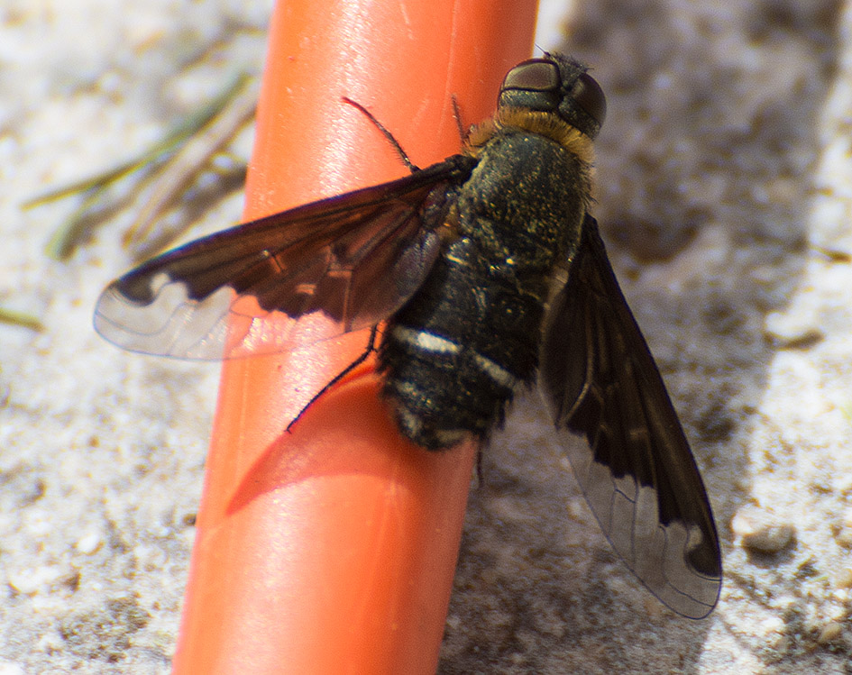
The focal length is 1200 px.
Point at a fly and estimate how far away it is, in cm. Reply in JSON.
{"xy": [464, 315], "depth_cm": 3.8}
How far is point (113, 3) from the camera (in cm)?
5.4
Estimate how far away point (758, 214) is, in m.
0.05
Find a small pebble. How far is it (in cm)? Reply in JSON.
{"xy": [762, 531], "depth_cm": 4.2}
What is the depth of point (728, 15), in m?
0.05
